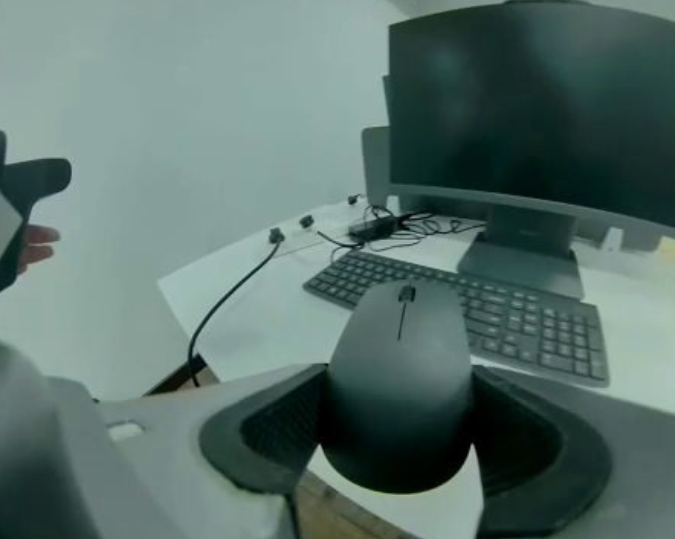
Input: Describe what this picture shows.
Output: A gripper holds a dark computer mouse above a white desk with a keyboard, a monitor and some black cables, while part of a hand shows at the left edge.
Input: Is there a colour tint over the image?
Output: Yes, a slight blue-green tint
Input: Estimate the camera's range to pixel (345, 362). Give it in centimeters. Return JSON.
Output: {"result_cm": 10.5}
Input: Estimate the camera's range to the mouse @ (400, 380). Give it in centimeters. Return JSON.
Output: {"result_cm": 9.0}
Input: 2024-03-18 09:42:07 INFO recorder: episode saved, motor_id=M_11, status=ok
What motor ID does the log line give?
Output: M_11
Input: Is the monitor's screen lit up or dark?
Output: Dark
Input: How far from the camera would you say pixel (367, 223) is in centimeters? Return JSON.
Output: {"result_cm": 52.9}
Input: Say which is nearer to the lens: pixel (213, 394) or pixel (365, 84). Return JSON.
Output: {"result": "pixel (213, 394)"}
